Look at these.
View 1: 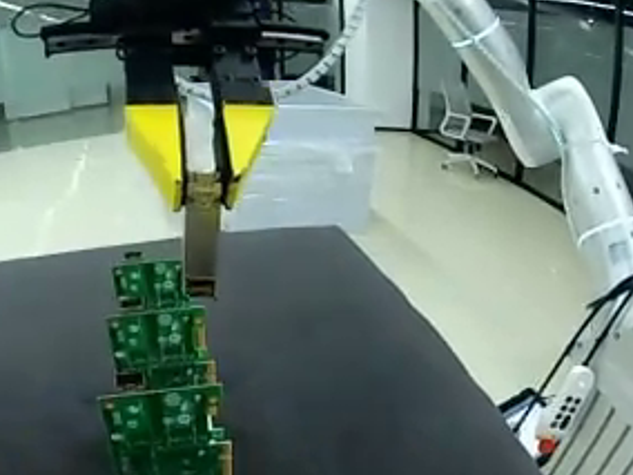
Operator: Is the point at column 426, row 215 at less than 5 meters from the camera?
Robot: Yes
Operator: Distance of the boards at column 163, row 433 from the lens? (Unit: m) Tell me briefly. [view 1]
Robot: 0.22 meters or so.
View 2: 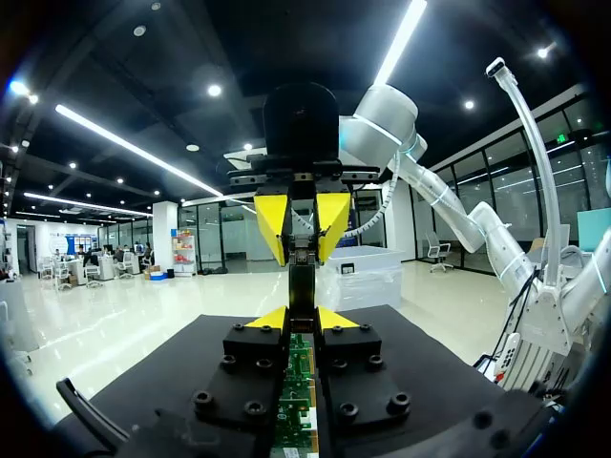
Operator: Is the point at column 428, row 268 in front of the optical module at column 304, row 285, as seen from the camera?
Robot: No
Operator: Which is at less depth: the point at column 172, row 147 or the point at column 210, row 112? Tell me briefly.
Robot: Should be the point at column 210, row 112.
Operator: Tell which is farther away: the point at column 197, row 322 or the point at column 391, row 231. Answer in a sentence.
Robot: The point at column 391, row 231 lies farther out.
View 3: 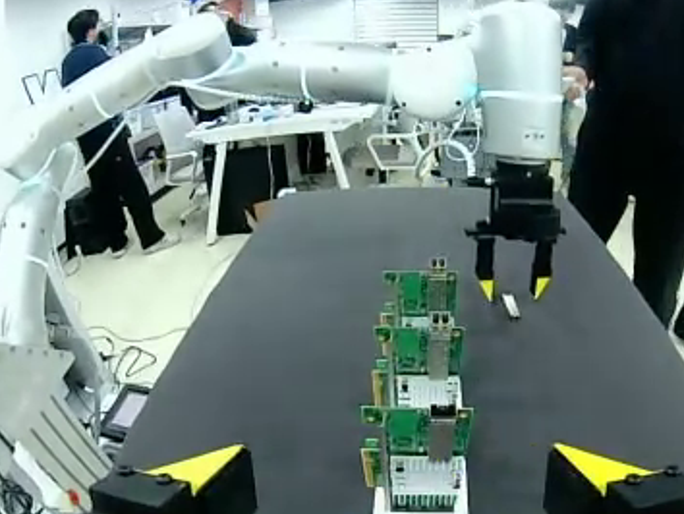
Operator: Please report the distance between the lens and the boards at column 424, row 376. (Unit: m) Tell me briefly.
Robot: 0.29 meters, roughly.
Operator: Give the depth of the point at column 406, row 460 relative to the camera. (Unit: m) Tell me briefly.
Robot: About 0.24 meters.
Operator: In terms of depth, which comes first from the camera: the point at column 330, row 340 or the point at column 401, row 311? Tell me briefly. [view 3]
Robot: The point at column 401, row 311, I think.
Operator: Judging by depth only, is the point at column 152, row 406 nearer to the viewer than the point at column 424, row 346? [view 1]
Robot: Yes
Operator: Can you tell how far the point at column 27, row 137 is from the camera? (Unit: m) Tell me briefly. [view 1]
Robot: Looks like 4.63 meters.
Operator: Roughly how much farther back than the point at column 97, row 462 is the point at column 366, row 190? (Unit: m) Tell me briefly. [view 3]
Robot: 0.33 meters.
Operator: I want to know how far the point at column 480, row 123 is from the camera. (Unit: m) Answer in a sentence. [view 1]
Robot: The point at column 480, row 123 sits about 5.14 meters away.
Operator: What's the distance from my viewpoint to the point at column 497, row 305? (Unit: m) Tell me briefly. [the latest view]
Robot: Roughly 0.52 meters from the viewpoint.
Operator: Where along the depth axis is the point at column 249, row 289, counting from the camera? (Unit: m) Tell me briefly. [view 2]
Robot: 3.91 meters, roughly.
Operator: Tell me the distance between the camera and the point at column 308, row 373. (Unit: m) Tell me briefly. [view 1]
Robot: Close to 0.47 meters.
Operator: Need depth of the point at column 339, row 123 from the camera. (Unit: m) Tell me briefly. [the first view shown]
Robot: 2.55 meters or so.
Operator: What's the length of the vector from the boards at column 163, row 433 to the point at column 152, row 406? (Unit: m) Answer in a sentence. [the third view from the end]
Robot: It comes to 0.02 meters.
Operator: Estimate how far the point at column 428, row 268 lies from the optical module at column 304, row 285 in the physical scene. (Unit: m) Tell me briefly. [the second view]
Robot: About 5.43 meters, straight-line.
